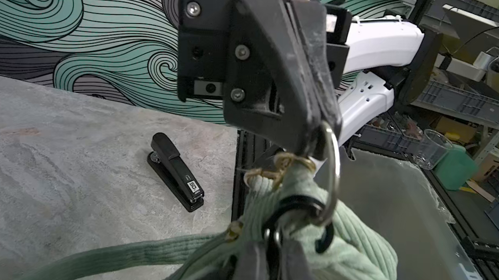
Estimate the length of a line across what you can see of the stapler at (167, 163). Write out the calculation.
True span ≈ 15.0 cm
Opposite edges: (151, 138), (197, 209)
Span in pixels = √((197 - 151)² + (209 - 138)²) = 85 px
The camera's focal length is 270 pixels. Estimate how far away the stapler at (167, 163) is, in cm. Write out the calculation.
Distance from the camera = focal length × true span / span in pixels = 270 × 15.0 / 85 = 47.6 cm
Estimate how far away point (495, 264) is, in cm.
58.5
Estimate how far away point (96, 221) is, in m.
0.412
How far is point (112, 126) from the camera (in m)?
0.584
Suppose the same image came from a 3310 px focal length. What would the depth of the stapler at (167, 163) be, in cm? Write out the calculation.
Distance from the camera = focal length × true span / span in pixels = 3310 × 15.0 / 85 = 584.1 cm
